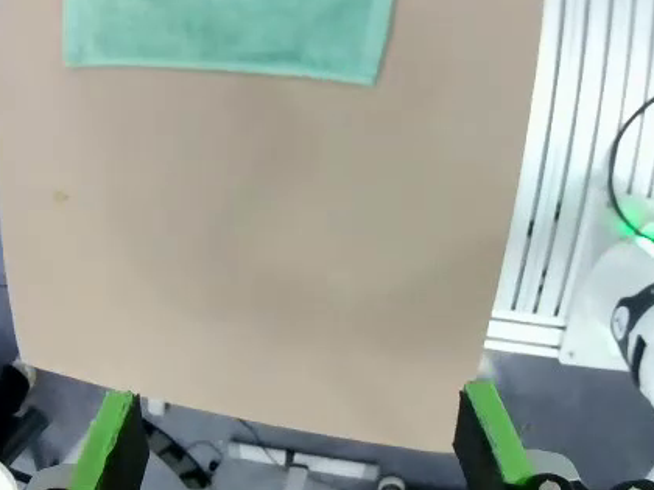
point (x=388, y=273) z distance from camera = 58 centimeters.
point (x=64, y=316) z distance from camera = 67 centimeters.
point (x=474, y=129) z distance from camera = 51 centimeters.
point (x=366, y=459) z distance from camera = 180 centimeters.
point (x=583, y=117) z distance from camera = 62 centimeters.
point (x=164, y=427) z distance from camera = 189 centimeters.
